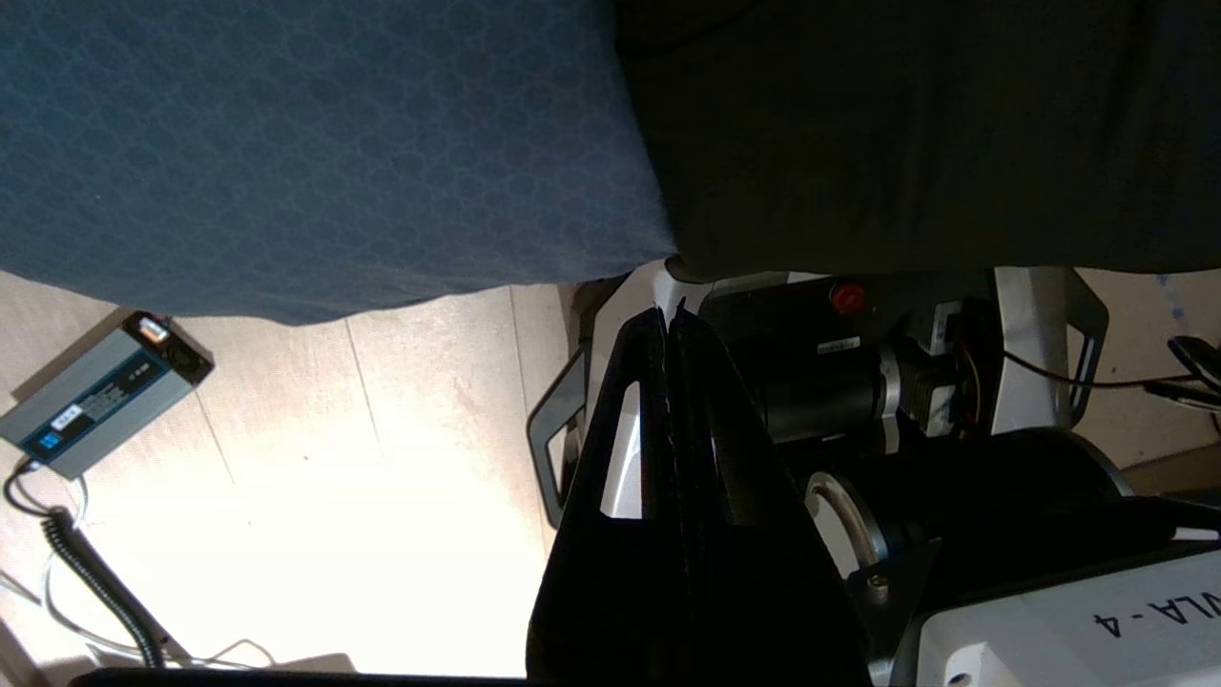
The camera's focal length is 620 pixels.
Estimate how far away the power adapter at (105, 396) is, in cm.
69.0
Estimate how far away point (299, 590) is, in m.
0.932
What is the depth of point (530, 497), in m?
0.902
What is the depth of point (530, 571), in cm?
97.8
